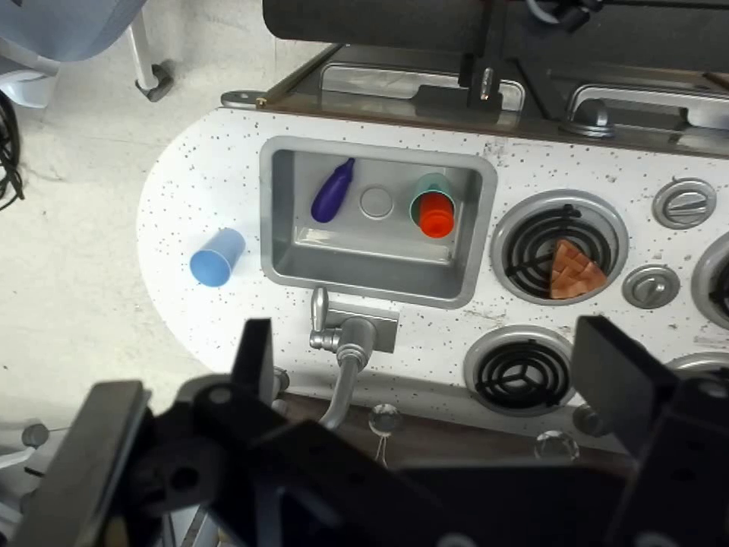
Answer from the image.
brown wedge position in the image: (574, 271)
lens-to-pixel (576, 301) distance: 25.0in.
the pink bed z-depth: No pink bed in this image.
